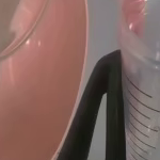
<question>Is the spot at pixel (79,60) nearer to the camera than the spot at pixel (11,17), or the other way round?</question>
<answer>spot at pixel (11,17)</answer>
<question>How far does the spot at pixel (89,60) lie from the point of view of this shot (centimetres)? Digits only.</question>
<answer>36.0</answer>
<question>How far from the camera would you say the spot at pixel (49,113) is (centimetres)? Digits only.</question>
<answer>29.5</answer>
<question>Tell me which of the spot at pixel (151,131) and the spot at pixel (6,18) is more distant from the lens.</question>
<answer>spot at pixel (6,18)</answer>
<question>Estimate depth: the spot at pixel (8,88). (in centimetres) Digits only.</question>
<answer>28.5</answer>
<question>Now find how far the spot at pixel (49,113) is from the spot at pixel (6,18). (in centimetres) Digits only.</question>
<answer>13.7</answer>
